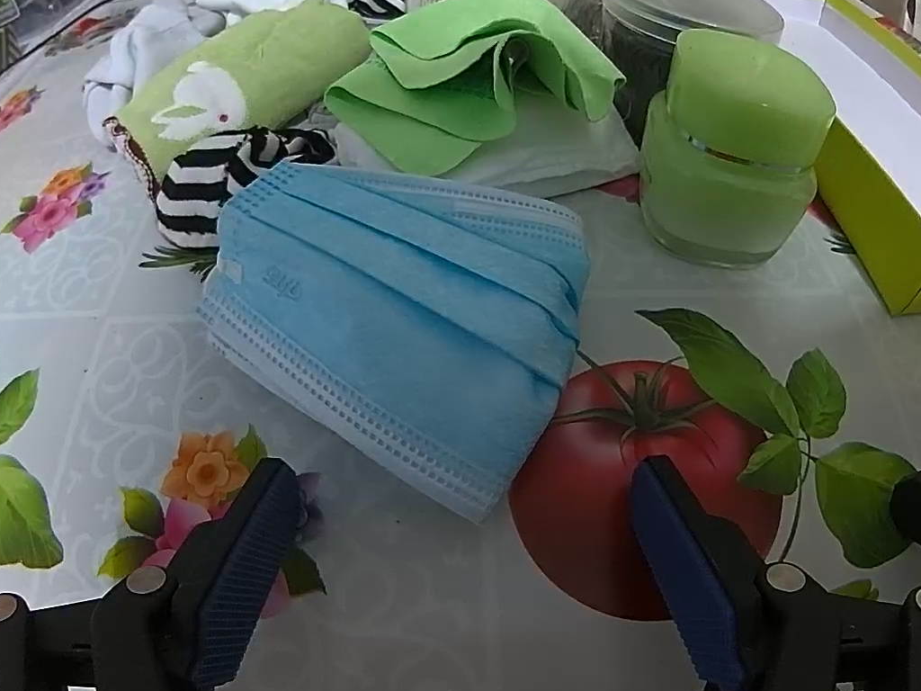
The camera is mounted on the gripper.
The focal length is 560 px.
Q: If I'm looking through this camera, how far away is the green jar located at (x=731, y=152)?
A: 12.9cm.
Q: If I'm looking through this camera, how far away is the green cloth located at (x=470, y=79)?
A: 16.0cm.
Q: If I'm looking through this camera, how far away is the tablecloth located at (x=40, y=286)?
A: 16.5cm.
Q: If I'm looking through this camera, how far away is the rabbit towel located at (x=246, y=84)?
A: 18.8cm.
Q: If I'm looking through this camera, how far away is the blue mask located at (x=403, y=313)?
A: 11.0cm.
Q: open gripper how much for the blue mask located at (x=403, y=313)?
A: 8.3cm.
